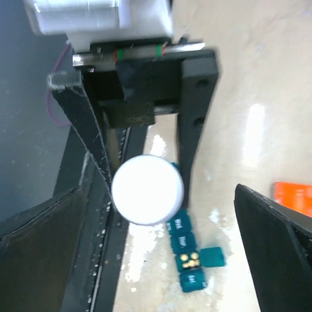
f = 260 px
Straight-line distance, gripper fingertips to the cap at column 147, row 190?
0.9 cm in a straight line.

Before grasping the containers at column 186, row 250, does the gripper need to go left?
no

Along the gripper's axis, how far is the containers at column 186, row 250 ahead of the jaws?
About 6.4 cm.

